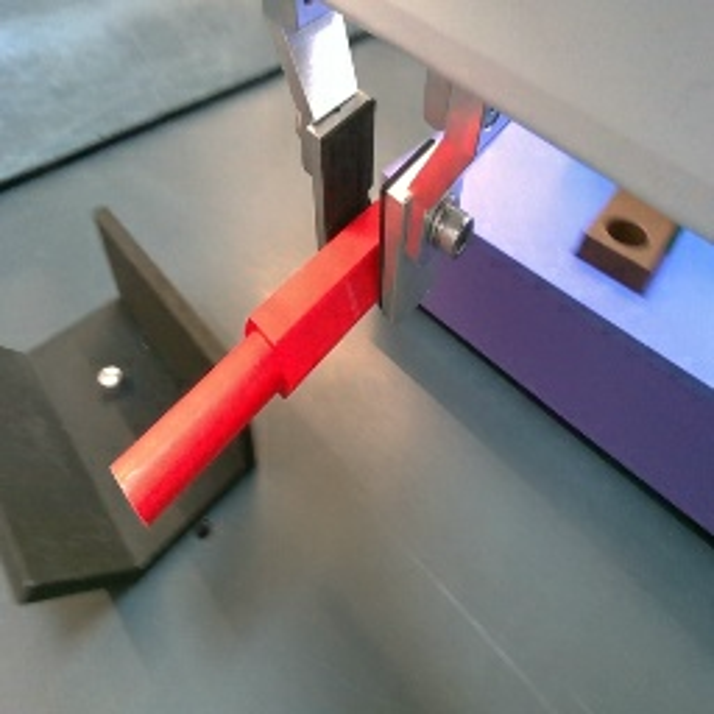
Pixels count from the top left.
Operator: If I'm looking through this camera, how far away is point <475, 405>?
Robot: ~223 mm
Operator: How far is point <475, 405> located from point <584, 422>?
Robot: ~51 mm
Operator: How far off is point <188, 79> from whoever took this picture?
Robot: ~385 mm
